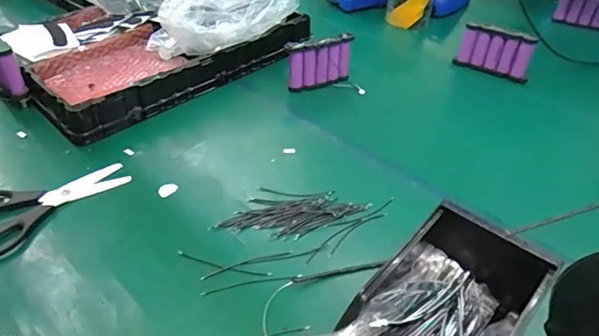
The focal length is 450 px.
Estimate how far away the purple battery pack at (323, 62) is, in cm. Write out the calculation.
Edge pixels: (286, 50), (354, 38)
Real size ≈ 11.1 cm
Size in pixels = √((354 - 286)² + (50 - 38)²) = 69 px
Depth = focal length × real size / size in pixels = 450 × 11.1 / 69 = 72.4 cm
